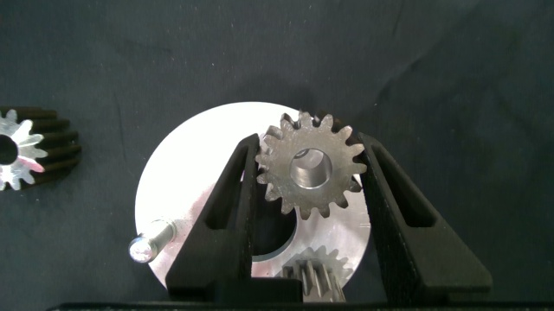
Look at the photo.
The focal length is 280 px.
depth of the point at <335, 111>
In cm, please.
16.2
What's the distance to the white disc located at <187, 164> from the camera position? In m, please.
0.159
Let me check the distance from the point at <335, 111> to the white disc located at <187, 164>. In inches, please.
3.5
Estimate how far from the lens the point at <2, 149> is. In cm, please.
14.1
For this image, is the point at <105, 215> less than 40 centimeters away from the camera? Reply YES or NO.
YES
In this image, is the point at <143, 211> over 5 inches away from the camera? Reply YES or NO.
YES
